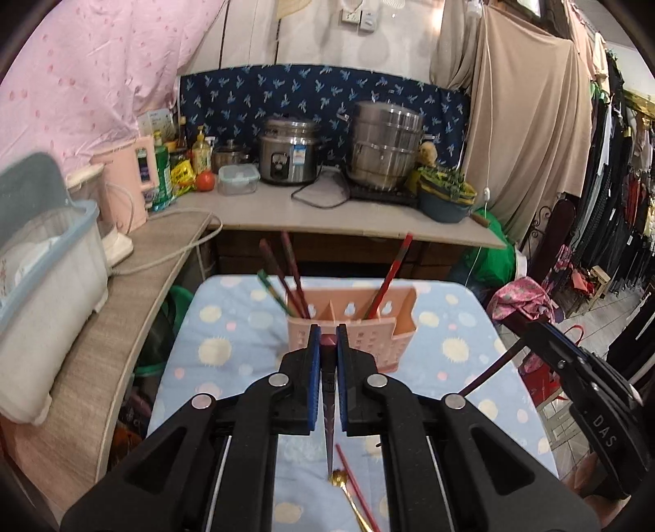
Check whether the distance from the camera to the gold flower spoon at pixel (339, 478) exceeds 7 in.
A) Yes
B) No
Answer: A
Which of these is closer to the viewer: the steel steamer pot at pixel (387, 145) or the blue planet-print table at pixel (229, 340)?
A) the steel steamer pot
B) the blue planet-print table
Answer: B
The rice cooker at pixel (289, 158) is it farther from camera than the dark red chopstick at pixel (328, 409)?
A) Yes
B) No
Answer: A
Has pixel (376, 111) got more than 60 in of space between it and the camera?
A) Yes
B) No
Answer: B
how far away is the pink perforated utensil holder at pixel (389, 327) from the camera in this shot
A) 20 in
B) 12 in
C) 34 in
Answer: B
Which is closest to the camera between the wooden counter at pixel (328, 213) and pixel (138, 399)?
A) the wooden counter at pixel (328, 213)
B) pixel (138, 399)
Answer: B
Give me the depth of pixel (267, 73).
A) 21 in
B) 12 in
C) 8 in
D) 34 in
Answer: D
